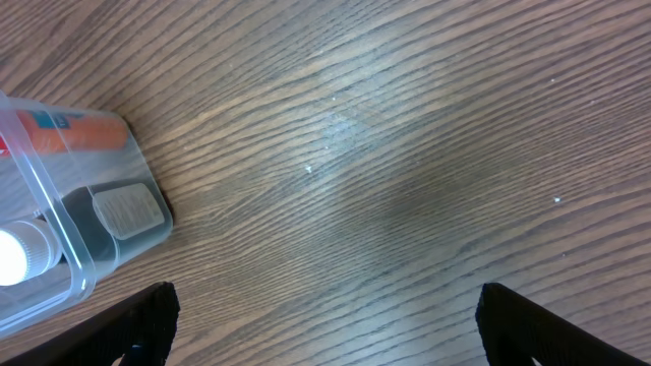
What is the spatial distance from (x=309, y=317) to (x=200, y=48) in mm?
225

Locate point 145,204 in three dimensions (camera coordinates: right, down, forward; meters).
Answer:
(-0.131, 0.017, 0.245)

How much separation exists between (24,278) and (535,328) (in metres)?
0.215

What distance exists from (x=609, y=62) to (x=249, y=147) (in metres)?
0.242

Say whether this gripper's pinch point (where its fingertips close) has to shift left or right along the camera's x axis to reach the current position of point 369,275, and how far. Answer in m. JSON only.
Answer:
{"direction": "right", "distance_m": 0.036}

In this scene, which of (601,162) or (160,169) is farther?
(160,169)

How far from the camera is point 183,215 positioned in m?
0.270

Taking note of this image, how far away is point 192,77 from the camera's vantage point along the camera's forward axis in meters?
0.250

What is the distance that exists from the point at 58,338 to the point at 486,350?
10.1 cm

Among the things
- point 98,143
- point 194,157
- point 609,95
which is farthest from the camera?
point 194,157

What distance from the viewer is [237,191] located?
0.258 metres

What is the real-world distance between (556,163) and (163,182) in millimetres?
289

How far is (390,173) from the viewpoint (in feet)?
0.770

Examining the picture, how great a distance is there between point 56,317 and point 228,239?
202mm

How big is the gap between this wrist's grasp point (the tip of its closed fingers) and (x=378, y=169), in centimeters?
15.3

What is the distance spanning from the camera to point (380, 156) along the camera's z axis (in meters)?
0.234

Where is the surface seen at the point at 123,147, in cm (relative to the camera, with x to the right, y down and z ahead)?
(-15.2, -2.6, 25.0)

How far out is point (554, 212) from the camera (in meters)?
0.219

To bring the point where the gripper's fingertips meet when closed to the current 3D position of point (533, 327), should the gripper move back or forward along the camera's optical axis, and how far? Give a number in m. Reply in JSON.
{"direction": "back", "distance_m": 0.025}

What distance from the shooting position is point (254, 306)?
27.1cm

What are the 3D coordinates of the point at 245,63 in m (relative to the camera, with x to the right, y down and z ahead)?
(-0.056, -0.087, 0.241)

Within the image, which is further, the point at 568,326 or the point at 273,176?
the point at 273,176

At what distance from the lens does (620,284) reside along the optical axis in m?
0.218

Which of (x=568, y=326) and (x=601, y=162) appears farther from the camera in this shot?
(x=601, y=162)

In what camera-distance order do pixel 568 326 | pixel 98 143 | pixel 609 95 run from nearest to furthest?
pixel 568 326 → pixel 609 95 → pixel 98 143

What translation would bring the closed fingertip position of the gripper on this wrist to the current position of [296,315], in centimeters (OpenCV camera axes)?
(-2.1, 7.3, 17.1)

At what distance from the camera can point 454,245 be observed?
0.770ft
